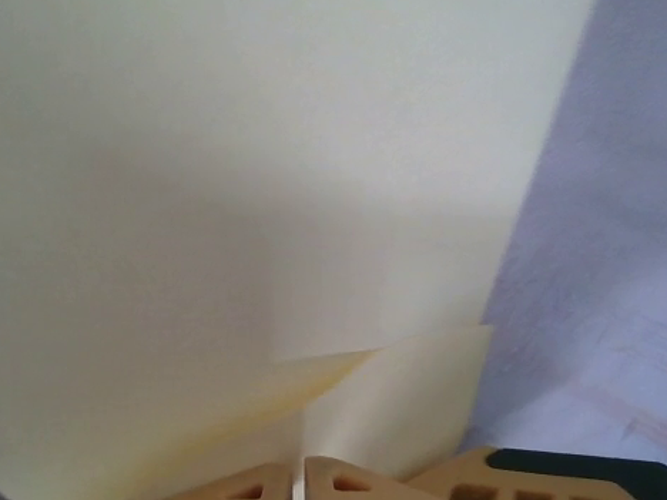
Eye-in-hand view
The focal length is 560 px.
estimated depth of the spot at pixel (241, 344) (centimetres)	8.1
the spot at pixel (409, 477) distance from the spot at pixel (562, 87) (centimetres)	9.3
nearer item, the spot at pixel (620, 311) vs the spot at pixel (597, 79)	spot at pixel (597, 79)
